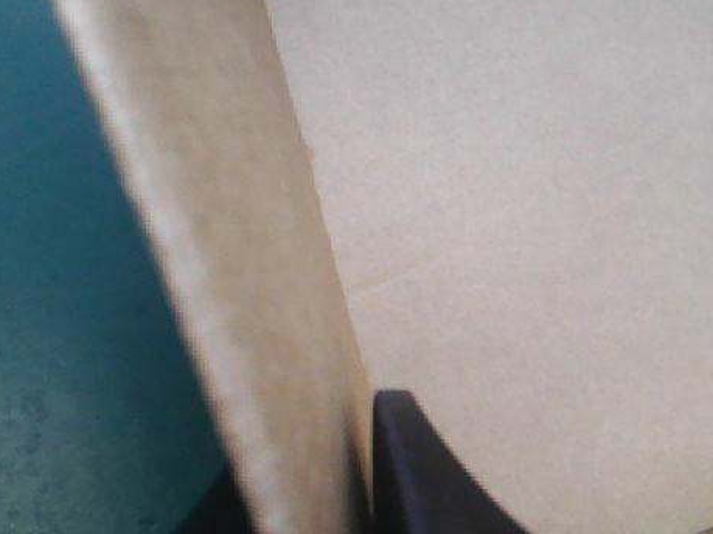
1. What is the depth value of pixel (367, 294)? [cm] Return JSON.
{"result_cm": 17}
2. How far off is pixel (642, 183) from whoever took this picture? [cm] Return JSON.
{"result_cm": 18}
3. Less than 7.6 centimeters between the lens and pixel (605, 393)? Return JSON.
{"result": false}
4. Estimate the distance between the camera and pixel (454, 11). [cm] Return JSON.
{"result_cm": 17}
5. Pixel (443, 505) or pixel (555, 218), which one's closer? Return JSON.
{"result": "pixel (443, 505)"}
6. depth from camera for pixel (505, 458)
[cm] Return JSON.
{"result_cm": 18}
